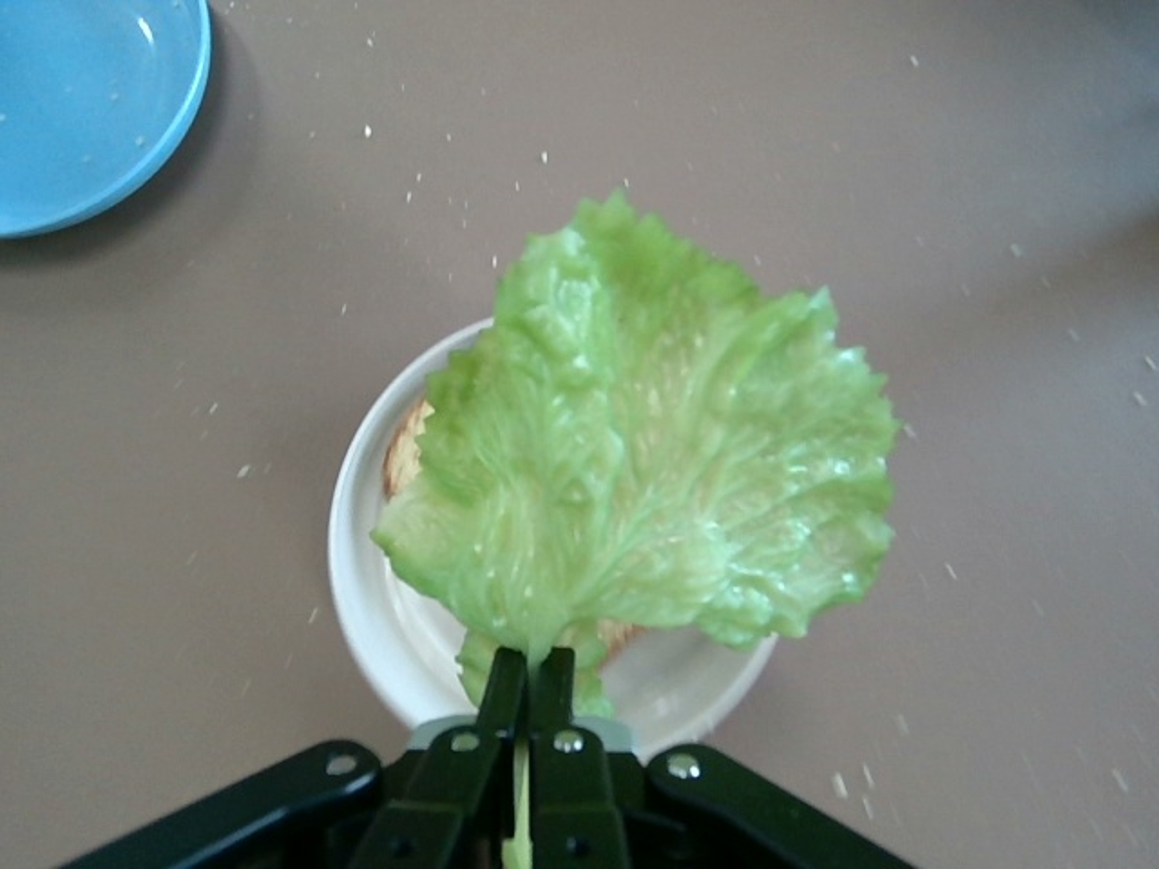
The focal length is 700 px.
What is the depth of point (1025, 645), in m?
0.31
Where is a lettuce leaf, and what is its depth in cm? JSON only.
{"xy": [654, 448], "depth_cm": 14.6}
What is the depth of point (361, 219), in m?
0.35
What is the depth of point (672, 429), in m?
0.14
